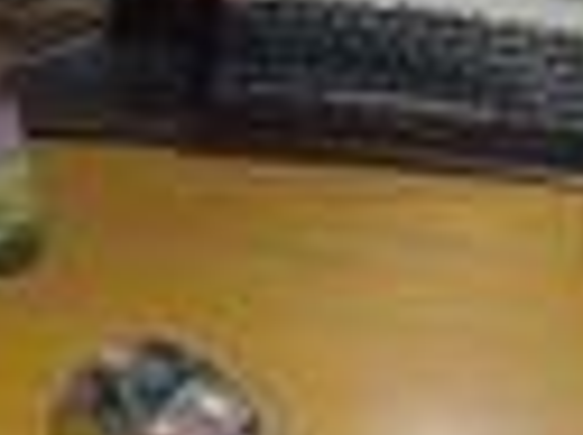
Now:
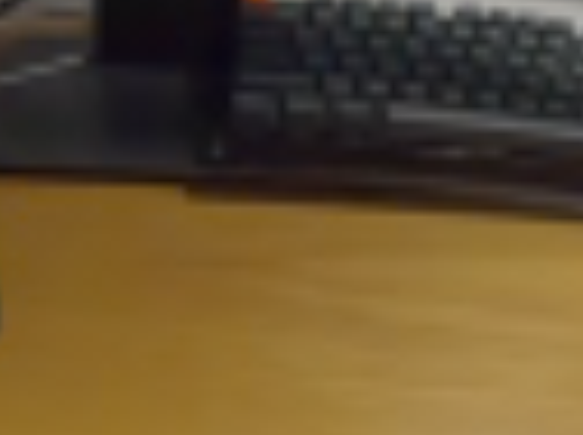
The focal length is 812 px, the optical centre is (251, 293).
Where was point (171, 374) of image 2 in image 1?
[165, 284]
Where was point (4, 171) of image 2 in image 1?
[43, 133]
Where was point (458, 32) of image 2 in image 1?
[391, 26]
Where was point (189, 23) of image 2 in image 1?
[182, 14]
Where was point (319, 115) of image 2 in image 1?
[276, 97]
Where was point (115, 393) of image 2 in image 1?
[127, 297]
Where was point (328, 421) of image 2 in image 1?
[269, 317]
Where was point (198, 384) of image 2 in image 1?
[183, 291]
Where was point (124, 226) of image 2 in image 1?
[133, 178]
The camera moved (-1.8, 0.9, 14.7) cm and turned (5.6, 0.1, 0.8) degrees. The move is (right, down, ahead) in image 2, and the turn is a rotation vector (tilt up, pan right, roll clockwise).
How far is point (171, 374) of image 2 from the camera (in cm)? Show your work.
Match in image 1: (165, 284)
Lens distortion: small
With the camera's turn undone = (165, 284) rotated by (-5.6, -0.1, -0.8) degrees = (164, 365)
Shift in y = 365 − 374 = -9 px, too small to triangulate
Depth by eye ≈ 30.8 cm
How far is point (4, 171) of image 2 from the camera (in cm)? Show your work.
Match in image 1: (43, 133)
Lens distortion: too large to triangulate
Depth by eye ≈ 42.2 cm
